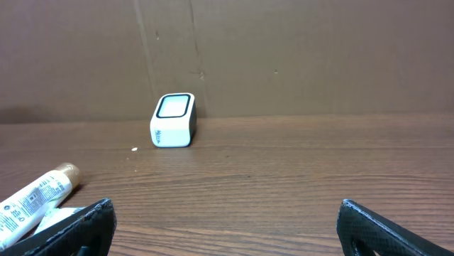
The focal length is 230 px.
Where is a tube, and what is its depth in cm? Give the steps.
Location: (24, 208)
Endpoints: (22, 189), (43, 215)
Apparent size = √((43 − 22)² + (215 − 189)²) = 33 px
Actual size ≈ 5.1 cm
Depth = focal length × actual size ÷ apparent size = 230 × 5.1 ÷ 33 = 35.5 cm
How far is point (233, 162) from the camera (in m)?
0.449
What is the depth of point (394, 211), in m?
0.308
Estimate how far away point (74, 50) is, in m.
0.638
